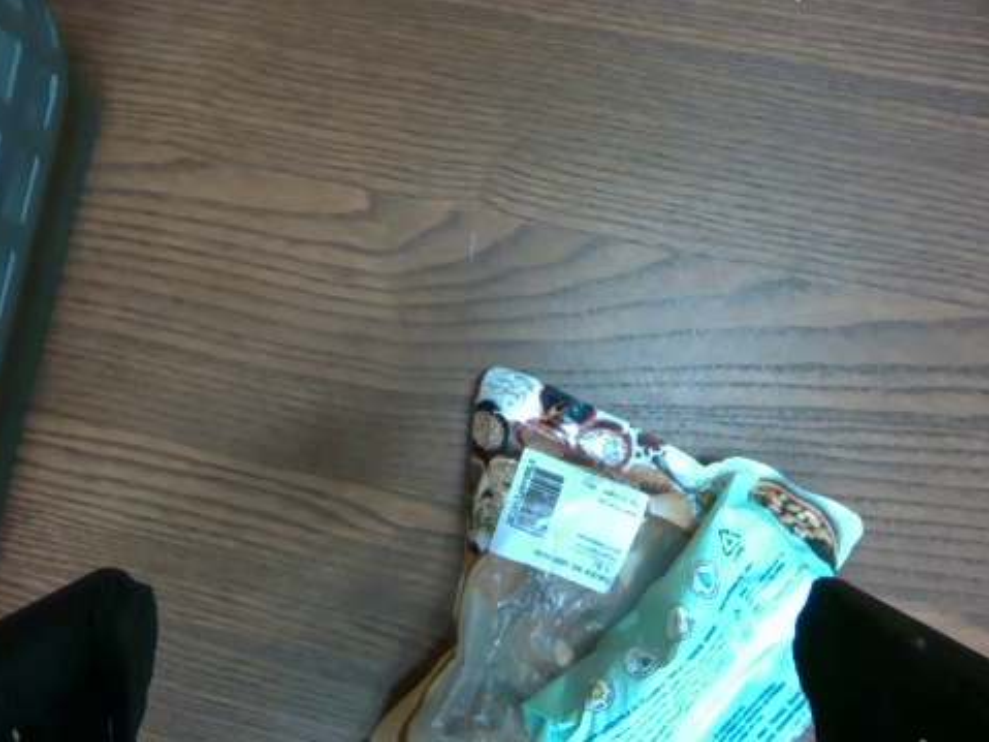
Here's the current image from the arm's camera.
1. Where along the depth axis is the teal packet at (x=686, y=676), counting from the camera (cm)? Roughly is fine. Don't use digits.
twenty-two centimetres
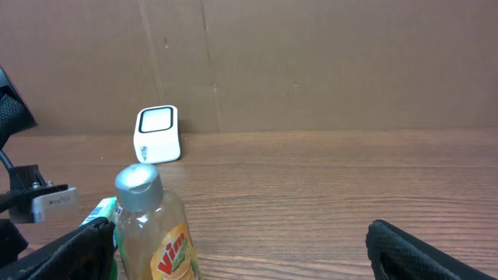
2. Where along the depth axis is the bottle, counting from the camera (cm)? Roughly is fine. Don't use digits.
nineteen centimetres
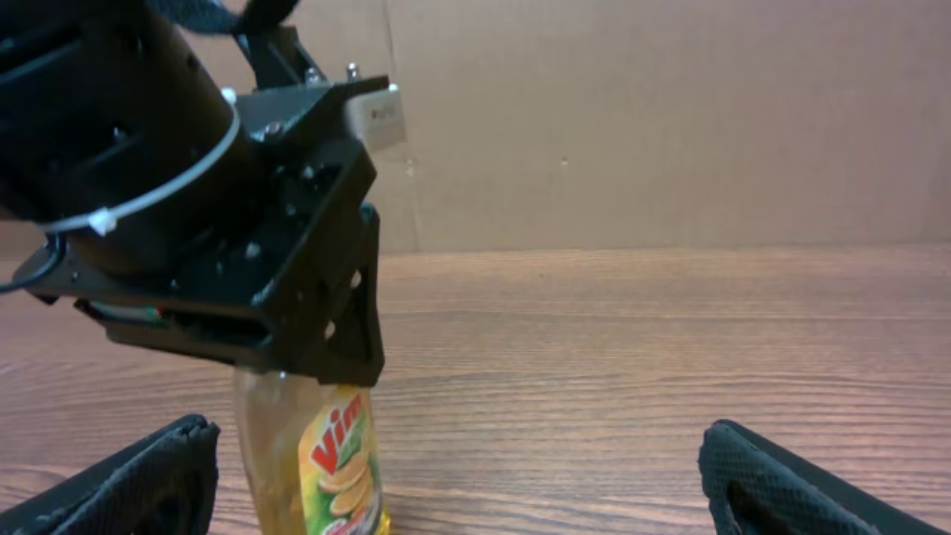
3. Where along the depth axis is the bottle, counting from the camera (cm)? Roughly is fine. Don't use digits.
eighteen centimetres
